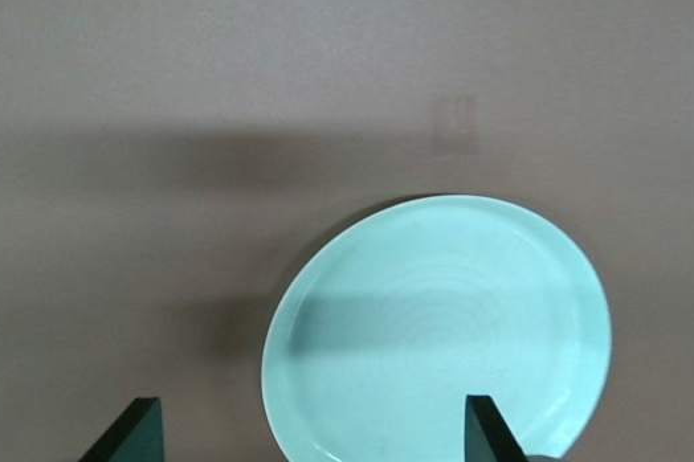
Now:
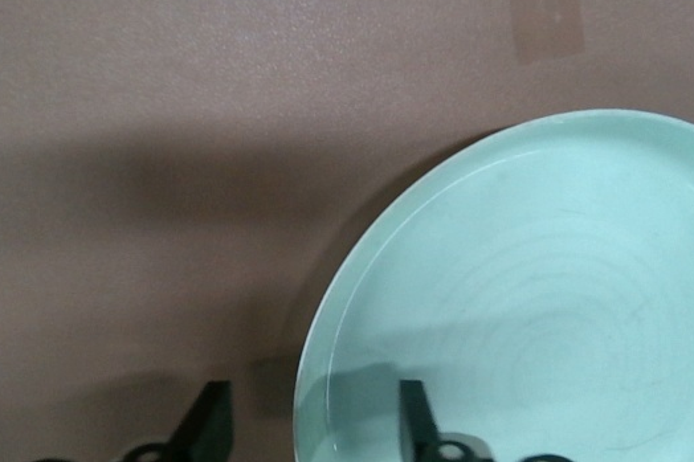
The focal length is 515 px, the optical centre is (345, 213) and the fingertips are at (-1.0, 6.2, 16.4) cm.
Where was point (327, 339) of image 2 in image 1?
[299, 295]
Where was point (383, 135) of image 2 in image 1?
[343, 189]
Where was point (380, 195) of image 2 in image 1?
[337, 225]
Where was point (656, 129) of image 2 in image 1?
[516, 212]
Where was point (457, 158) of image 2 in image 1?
[385, 211]
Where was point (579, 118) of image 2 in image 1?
[468, 198]
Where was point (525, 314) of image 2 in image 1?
[421, 311]
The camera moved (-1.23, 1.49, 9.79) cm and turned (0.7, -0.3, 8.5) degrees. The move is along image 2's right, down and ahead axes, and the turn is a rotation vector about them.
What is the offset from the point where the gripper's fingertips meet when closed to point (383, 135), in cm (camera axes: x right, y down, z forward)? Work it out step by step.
In image 1: (343, 189)
Lens distortion: small
Corrected for the turn = (343, 189) rotated by (-0.7, 0.3, -8.5) degrees = (343, 196)
Disparity in y = 196 - 135 = 61 px
Pixels from centre = 196 - 213 = -17 px
Depth = (focal length * move down - pixels from centre * move ahead) / disparity = (515 * 1.49 - (-17) * 9.79) / 61 = (767.35 - (-166.43)) / 61 = 933.78 / 61 = 15.3 cm
Right of the camera = (x - centre x) * depth / focal length = (383 - 345) * 15.3 / 515 = 1.1 cm
Down from the camera = (y - centre y) * depth / focal length = (135 - 213) * 15.3 / 515 = -2.3 cm
Offset = (right, down, depth) - fingertips = (1.1, -2.3, 15.3) - (-1.0, 6.2, 16.4) = (2.1, -8.5, -1.1) cm
Between the fingers? no
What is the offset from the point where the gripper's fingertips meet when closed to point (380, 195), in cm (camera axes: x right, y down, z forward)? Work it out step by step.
In image 1: (337, 225)
Lens distortion: small
Corrected for the turn = (337, 225) rotated by (-0.7, 0.3, -8.5) degrees = (342, 232)
Disparity in x = 342 - 380 = -38 px
Pixels from centre = 342 - 345 = -3 px
Depth = (focal length * move right - pixels from centre * move ahead) / disparity = (515 * (-1.23) - (-3) * 9.79) / (-38) = (-633.45 - (-29.37)) / (-38) = -604.08 / (-38) = 15.9 cm
Right of the camera = (x - centre x) * depth / focal length = (380 - 345) * 15.9 / 515 = 1.1 cm
Down from the camera = (y - centre y) * depth / focal length = (195 - 213) * 15.9 / 515 = -0.6 cm
Offset = (right, down, depth) - fingertips = (1.1, -0.6, 15.9) - (-1.0, 6.2, 16.4) = (2.1, -6.8, -0.5) cm
Between the fingers? no
